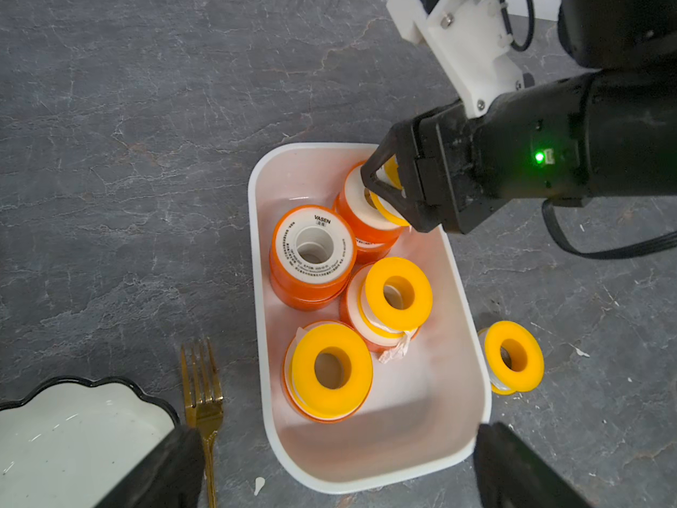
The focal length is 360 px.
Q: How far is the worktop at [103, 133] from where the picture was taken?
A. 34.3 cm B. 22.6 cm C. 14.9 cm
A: A
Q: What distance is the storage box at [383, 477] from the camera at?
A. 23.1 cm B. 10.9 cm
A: A
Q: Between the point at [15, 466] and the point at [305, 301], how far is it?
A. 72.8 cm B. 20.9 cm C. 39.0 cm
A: B
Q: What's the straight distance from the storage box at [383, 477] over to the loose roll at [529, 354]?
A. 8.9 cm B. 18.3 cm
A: B
